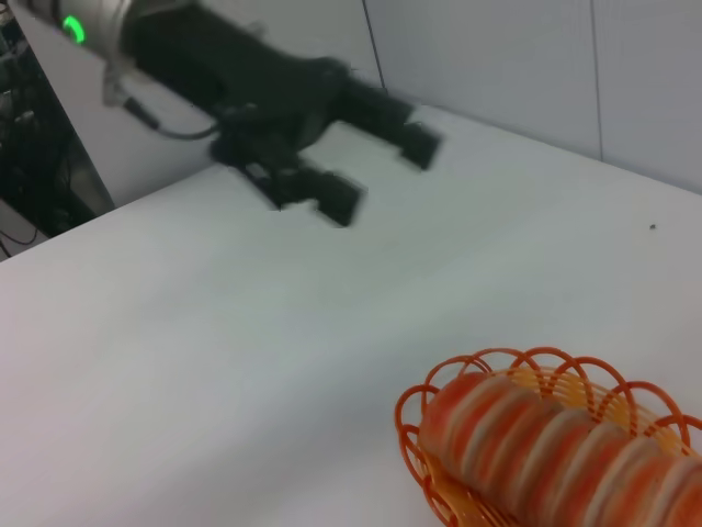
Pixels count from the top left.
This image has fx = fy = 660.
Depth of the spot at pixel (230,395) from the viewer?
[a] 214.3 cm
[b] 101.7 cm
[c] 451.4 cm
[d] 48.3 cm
[d] 48.3 cm
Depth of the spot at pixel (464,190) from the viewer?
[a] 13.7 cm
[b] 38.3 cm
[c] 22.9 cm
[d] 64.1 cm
[d] 64.1 cm
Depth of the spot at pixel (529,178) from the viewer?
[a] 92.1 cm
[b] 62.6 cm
[b] 62.6 cm
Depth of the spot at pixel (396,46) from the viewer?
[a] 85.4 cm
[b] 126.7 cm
[a] 85.4 cm
